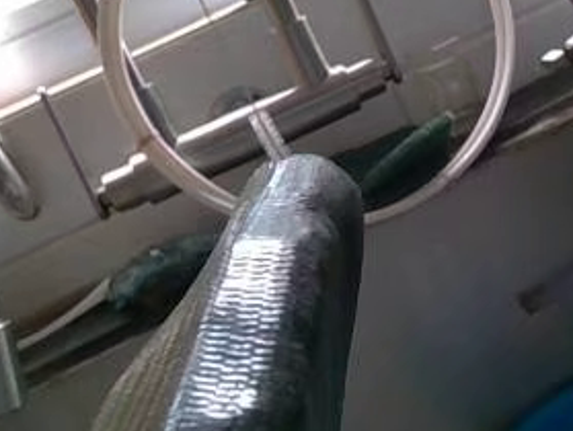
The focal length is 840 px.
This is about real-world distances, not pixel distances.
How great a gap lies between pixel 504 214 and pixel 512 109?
0.217 ft

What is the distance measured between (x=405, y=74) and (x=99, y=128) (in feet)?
0.60

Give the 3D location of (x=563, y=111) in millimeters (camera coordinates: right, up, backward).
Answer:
(170, 63, -478)

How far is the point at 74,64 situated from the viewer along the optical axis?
0.52 metres

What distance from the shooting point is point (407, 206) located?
46.0 cm

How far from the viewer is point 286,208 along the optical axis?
0.09 meters

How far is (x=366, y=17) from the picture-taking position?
1.593ft

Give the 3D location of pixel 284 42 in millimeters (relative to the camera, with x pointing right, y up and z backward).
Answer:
(-1, 100, -472)

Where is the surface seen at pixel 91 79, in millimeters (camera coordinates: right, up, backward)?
(-113, 81, -502)

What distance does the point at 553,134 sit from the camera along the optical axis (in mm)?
477

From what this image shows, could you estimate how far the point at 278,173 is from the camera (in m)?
0.10

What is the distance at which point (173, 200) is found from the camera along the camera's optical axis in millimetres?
515

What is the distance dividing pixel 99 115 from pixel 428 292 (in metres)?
0.22

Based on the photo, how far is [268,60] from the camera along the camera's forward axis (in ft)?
1.69

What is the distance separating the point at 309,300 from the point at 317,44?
1.421 ft

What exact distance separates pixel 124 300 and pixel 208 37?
167 millimetres

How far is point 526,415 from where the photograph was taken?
0.52 metres

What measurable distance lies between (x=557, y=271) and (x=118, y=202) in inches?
10.57
